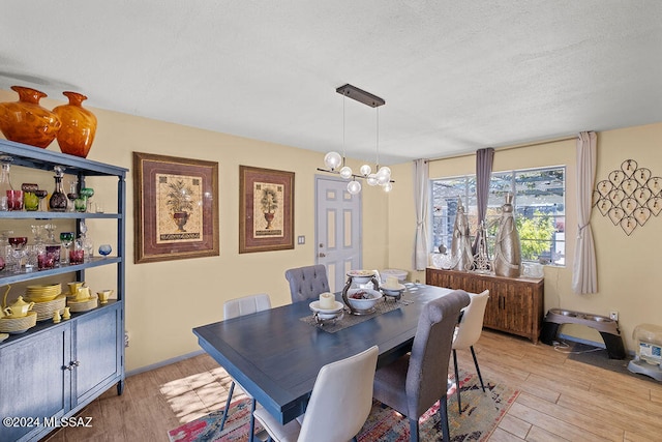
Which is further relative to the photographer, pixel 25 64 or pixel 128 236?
pixel 128 236

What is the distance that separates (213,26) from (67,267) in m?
1.88

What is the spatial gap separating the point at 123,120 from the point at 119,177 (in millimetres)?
660

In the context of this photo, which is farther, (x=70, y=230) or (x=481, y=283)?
(x=481, y=283)

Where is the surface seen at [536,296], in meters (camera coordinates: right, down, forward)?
(2.43, 0.90, 3.45)

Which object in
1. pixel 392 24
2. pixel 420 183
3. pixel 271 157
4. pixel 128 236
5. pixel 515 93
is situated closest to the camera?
pixel 392 24

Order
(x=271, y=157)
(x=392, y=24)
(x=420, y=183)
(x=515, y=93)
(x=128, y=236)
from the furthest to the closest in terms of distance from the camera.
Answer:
(x=420, y=183), (x=271, y=157), (x=128, y=236), (x=515, y=93), (x=392, y=24)

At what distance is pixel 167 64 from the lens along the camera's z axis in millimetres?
1882

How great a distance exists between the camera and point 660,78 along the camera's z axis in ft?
6.66

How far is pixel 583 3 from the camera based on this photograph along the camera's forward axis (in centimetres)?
134

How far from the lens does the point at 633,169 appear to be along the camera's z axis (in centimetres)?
315

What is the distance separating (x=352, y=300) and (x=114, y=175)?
2.29 metres

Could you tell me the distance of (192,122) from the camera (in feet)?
9.91

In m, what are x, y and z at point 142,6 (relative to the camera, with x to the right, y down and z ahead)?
(-0.89, -1.01, 1.37)

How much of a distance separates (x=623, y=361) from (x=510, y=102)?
296 centimetres

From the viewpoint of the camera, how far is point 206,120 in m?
2.96

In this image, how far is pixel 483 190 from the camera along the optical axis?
4180 millimetres

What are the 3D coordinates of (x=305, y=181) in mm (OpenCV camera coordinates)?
(-370, -574, 4250)

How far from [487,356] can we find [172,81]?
392 centimetres

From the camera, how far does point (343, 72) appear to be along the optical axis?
1969 mm

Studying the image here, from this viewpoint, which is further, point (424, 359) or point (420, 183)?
point (420, 183)

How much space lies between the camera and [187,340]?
3.15 metres

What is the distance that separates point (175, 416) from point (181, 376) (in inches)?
24.8
